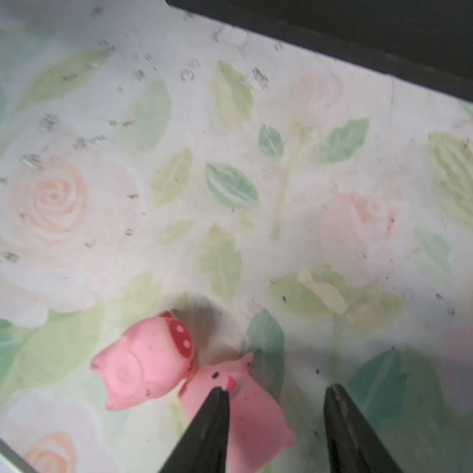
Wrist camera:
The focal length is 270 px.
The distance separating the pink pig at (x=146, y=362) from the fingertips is 5 centimeters.
